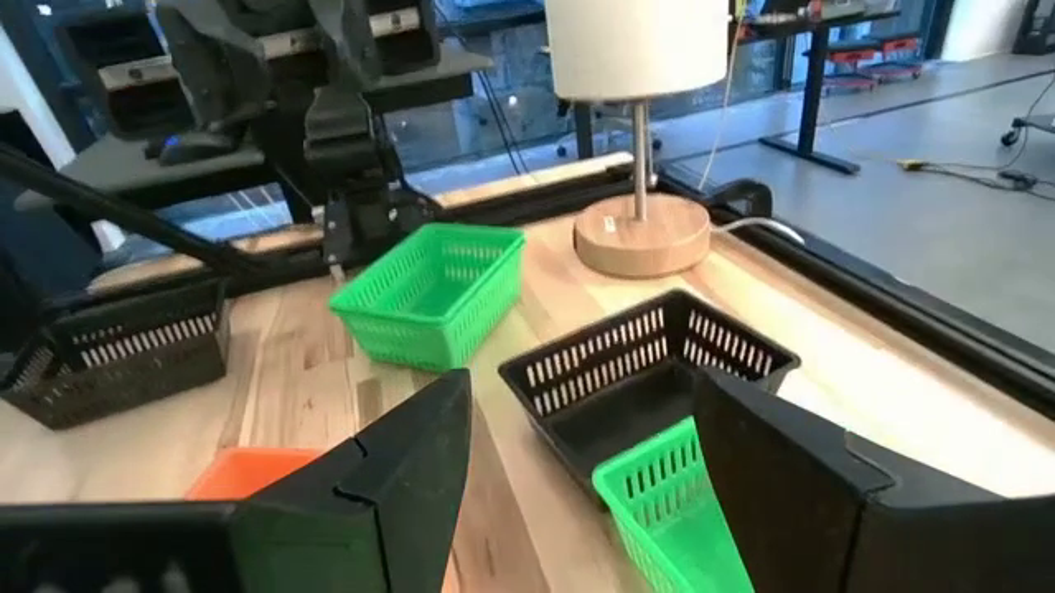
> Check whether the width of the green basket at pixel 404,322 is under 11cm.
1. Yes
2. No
2
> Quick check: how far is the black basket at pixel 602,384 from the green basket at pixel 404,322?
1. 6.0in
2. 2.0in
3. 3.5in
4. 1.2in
1
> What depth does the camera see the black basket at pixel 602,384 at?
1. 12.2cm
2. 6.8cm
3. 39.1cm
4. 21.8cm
3
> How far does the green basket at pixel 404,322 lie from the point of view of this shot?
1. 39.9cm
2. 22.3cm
1
